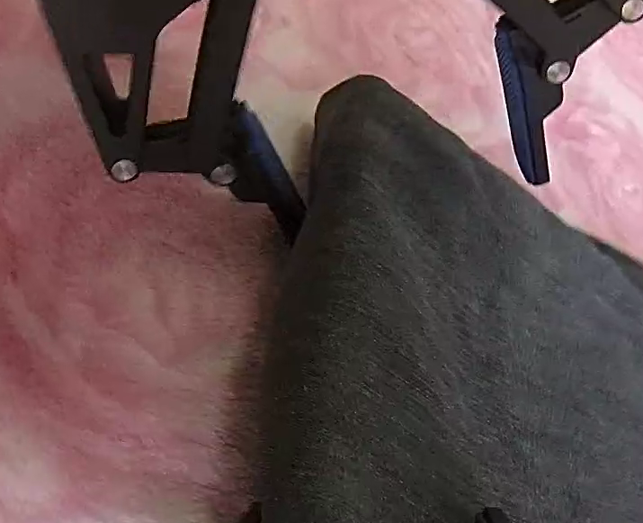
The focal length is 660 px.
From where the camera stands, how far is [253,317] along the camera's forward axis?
19.5 centimetres

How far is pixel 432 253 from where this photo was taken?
0.623 ft

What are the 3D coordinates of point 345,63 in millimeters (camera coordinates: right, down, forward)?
(9, -86, 279)

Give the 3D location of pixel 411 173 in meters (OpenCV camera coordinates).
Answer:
(0.028, -0.028, 0.208)

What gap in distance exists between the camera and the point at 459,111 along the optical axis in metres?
0.297

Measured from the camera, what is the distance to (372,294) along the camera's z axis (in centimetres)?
16.5

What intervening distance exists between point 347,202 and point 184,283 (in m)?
0.052

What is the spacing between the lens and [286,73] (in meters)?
0.259

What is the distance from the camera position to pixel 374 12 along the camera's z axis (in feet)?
1.020

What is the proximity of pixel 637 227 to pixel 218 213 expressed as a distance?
216 millimetres

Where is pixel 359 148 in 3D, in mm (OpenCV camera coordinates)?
(11, -35, 203)

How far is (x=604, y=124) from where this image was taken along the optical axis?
1.157 feet

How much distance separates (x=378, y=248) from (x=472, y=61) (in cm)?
19.0

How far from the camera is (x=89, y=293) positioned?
180 mm

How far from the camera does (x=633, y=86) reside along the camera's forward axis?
40.0 cm
